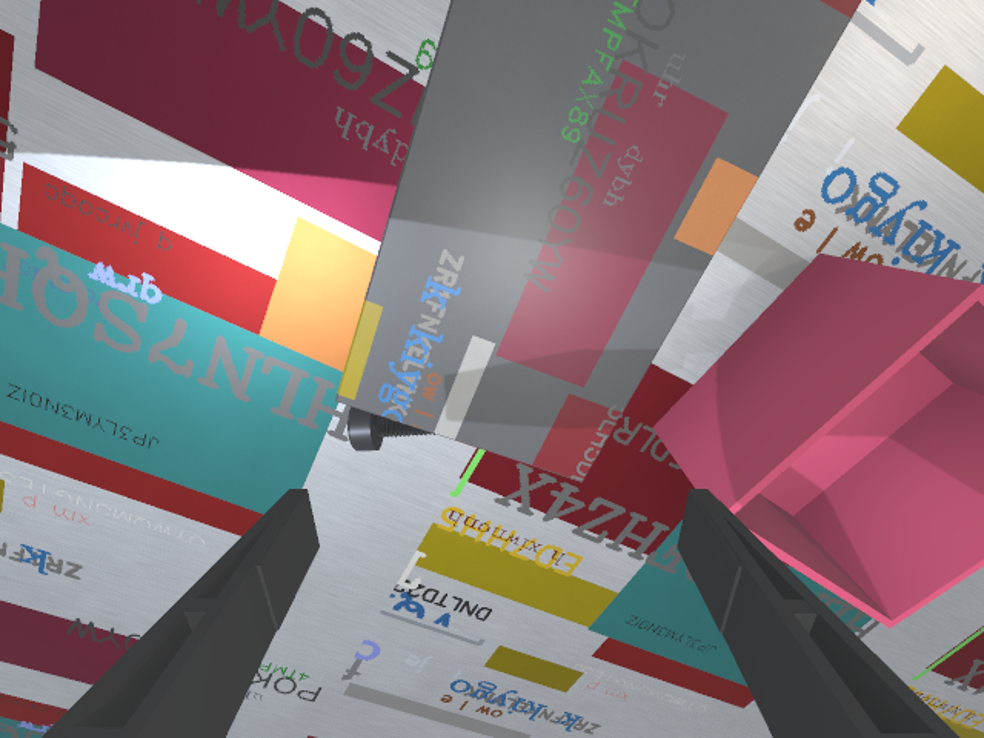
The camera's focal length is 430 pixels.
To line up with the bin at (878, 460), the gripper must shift right.
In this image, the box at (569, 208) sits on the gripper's right.
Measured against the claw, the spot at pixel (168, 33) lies left.
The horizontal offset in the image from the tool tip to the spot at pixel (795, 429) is 4.0 inches right.
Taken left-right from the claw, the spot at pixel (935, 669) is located 11.5 inches right.
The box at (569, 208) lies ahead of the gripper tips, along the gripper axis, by 2.2 inches.
